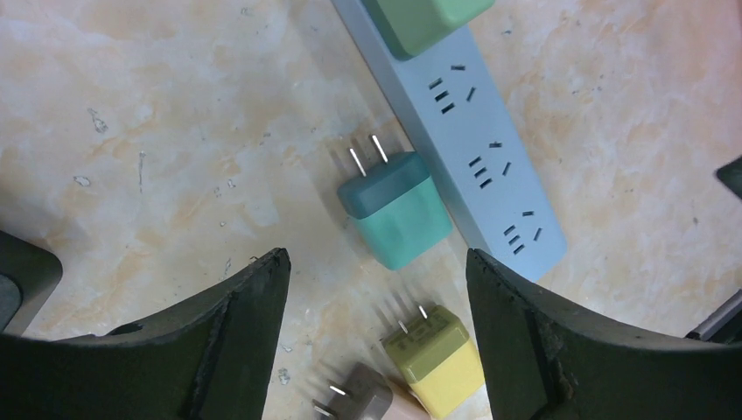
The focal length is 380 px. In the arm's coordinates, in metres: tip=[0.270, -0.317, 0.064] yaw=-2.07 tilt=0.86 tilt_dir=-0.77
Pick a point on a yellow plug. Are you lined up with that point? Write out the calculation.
Yellow plug: pixel (431, 349)
Where the gripper would land if it went straight down: (348, 242)
Gap right in the image ≈ 0.038 m
Gap up in the image ≈ -0.053 m
Image right, in the arm's axes = (cos(yaw), sin(yaw)) = (cos(-2.07), sin(-2.07)) = (-0.479, -0.878)
Image up, in the arm's axes = (-sin(yaw), cos(yaw)) = (0.878, -0.479)
Move = gap right · image right + gap up · image up = 0.038 · (-0.479, -0.878) + (-0.053) · (0.878, -0.479) = (-0.065, -0.008) m
New position = tip + move = (0.270, -0.317) + (-0.065, -0.008) = (0.205, -0.325) m
Length of the move = √((-0.065)² + (-0.008)²) = 0.065 m
Lined up (within 0.02 m)? 0.065 ≥ 0.02, so no
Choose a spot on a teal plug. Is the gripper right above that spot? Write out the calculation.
Teal plug: pixel (390, 199)
Where the gripper would land if it went straight down: (348, 242)
Gap right in the image ≈ 0.013 m
Gap up in the image ≈ 0.023 m
Image right, in the arm's axes = (cos(yaw), sin(yaw)) = (cos(-2.07), sin(-2.07)) = (-0.479, -0.878)
Image up, in the arm's axes = (-sin(yaw), cos(yaw)) = (0.878, -0.479)
Move = gap right · image right + gap up · image up = 0.013 · (-0.479, -0.878) + 0.023 · (0.878, -0.479) = (0.014, -0.022) m
New position = tip + move = (0.270, -0.317) + (0.014, -0.022) = (0.284, -0.339) m
Length of the move = √(0.014² + (-0.022)²) = 0.026 m
Lined up (within 0.02 m)? 0.026 ≥ 0.02, so no
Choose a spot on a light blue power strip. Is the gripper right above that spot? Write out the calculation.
Light blue power strip: pixel (439, 89)
Where the gripper would land if it went straight down: (348, 242)
Gap right in the image ≈ 0.035 m
Gap up in the image ≈ 0.073 m
Image right, in the arm's axes = (cos(yaw), sin(yaw)) = (cos(-2.07), sin(-2.07)) = (-0.479, -0.878)
Image up, in the arm's axes = (-sin(yaw), cos(yaw)) = (0.878, -0.479)
Move = gap right · image right + gap up · image up = 0.035 · (-0.479, -0.878) + 0.073 · (0.878, -0.479) = (0.047, -0.066) m
New position = tip + move = (0.270, -0.317) + (0.047, -0.066) = (0.317, -0.383) m
Length of the move = √(0.047² + (-0.066)²) = 0.081 m
Lined up (within 0.02 m)? 0.081 ≥ 0.02, so no
